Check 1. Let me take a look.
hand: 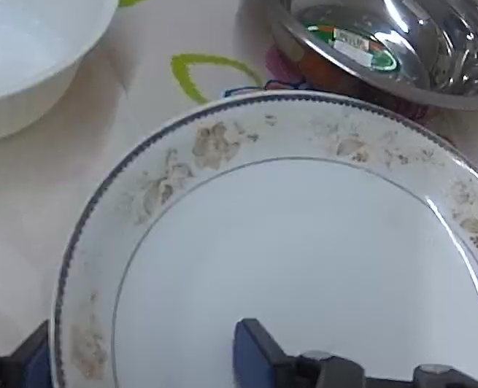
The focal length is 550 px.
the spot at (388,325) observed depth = 17.9 cm
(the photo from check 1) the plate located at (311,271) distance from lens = 18.3 cm
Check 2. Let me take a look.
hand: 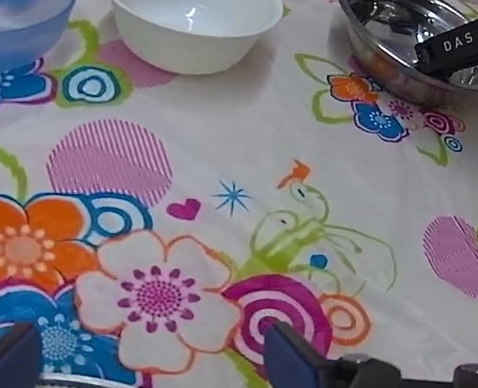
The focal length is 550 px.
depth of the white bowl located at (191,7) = 37.8 cm
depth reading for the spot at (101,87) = 31.4 cm
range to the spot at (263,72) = 36.8 cm
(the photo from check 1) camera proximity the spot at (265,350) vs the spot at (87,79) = the spot at (265,350)
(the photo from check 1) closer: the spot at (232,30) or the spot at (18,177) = the spot at (18,177)
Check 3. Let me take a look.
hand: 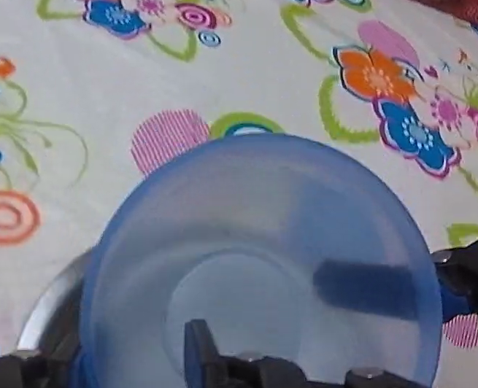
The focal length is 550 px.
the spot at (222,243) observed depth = 16.3 cm
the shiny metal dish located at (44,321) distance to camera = 17.9 cm
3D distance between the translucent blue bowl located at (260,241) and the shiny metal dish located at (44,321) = 8.0 cm
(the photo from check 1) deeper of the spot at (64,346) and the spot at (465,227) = the spot at (465,227)
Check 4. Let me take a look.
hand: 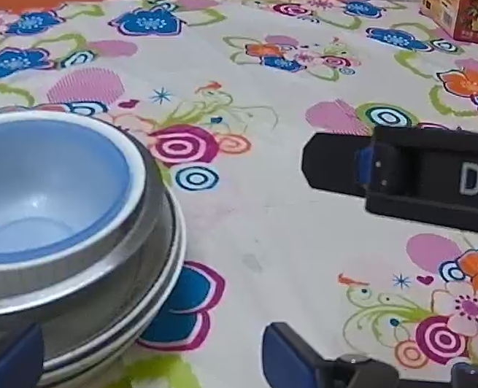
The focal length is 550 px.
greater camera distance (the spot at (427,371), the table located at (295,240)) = the table located at (295,240)
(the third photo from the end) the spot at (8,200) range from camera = 24.5 cm
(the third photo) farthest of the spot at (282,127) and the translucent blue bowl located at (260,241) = the spot at (282,127)
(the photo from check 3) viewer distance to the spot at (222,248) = 16.3 cm
